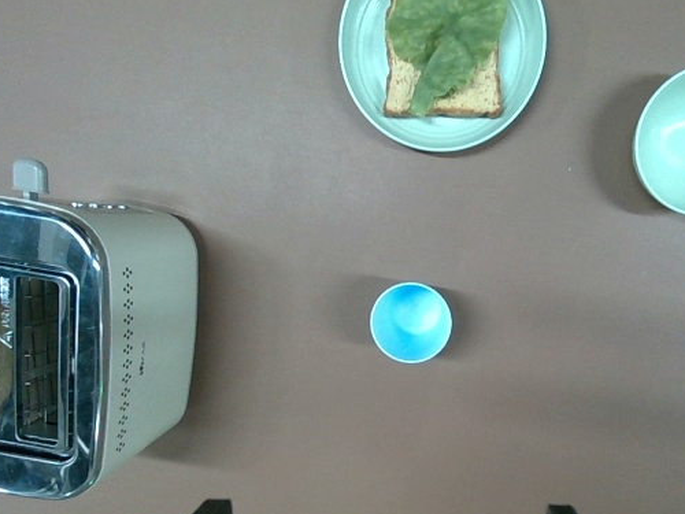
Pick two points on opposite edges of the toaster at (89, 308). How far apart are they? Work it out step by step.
Real size ≈ 24.1 cm
Edge pixels: (89, 203), (89, 487)
Size in pixels = 487 - 203 = 284 px
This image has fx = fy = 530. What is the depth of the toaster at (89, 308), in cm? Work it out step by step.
Depth = focal length × real size / size in pixels = 530 × 24.1 / 284 = 45.0 cm
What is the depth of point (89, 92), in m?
0.552
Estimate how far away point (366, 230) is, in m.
0.568
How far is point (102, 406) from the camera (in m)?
0.436
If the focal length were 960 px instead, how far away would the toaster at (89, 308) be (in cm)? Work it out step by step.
Depth = focal length × real size / size in pixels = 960 × 24.1 / 284 = 81.5 cm
